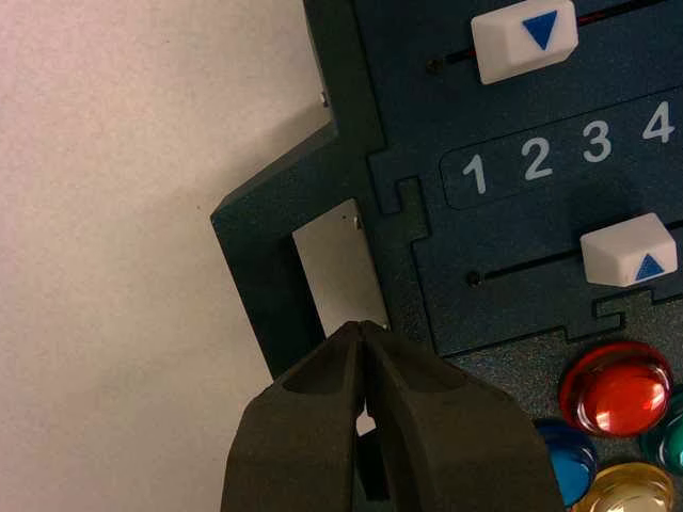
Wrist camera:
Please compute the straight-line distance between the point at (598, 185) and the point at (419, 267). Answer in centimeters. 4.7 cm
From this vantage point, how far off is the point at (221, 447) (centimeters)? 24.9 cm
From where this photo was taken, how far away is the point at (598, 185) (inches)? 4.5 in
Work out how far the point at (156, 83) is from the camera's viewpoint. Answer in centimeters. 18.1 cm
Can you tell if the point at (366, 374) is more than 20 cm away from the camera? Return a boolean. false
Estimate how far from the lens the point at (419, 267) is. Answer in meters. 0.118 m
